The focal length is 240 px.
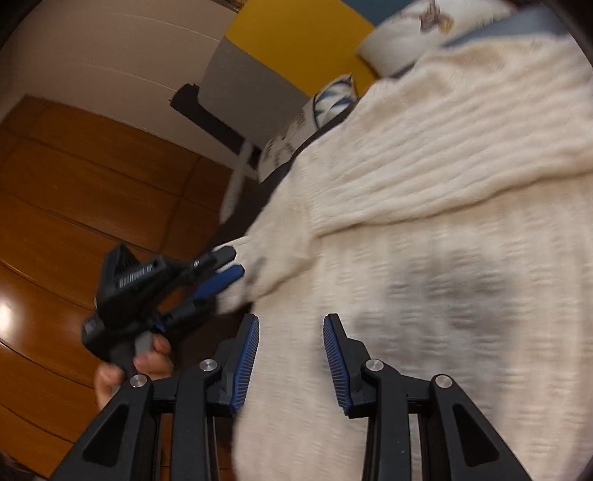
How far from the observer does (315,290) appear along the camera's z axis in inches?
8.41

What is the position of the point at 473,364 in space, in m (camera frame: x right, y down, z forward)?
(0.095, 0.063, 0.085)

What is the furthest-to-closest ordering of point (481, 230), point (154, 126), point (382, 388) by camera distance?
point (154, 126) → point (481, 230) → point (382, 388)

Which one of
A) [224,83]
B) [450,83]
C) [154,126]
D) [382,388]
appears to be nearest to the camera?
[382,388]

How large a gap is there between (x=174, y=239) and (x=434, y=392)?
1342 millimetres

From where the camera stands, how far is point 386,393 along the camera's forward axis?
60 millimetres

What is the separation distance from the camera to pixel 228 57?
0.70 metres

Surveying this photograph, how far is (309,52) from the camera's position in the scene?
2.079ft

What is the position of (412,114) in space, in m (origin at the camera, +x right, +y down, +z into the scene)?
(0.110, -0.121, 0.182)

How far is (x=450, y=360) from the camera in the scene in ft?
0.32

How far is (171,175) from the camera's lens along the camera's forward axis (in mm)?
1280

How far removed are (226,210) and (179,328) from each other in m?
0.67

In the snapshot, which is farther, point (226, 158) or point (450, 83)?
point (226, 158)

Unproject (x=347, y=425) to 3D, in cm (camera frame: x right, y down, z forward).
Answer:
(3.7, 12.7, 12.3)

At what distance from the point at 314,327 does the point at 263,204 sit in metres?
0.32

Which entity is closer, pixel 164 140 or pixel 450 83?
pixel 450 83

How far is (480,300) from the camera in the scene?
0.10 metres

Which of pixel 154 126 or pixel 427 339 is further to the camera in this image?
pixel 154 126

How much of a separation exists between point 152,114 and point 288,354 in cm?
158.6

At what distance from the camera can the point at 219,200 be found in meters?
1.44

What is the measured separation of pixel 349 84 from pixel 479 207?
74.8 cm

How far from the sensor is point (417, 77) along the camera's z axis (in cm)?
18.6

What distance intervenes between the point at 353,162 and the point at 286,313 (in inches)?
6.64
